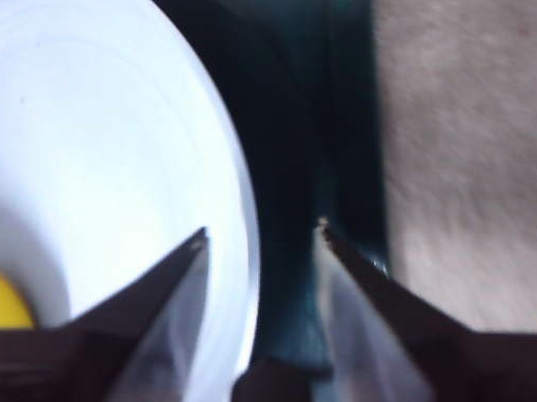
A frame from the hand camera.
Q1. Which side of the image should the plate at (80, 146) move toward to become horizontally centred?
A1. right

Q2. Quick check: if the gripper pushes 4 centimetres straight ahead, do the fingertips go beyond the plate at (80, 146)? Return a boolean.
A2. false

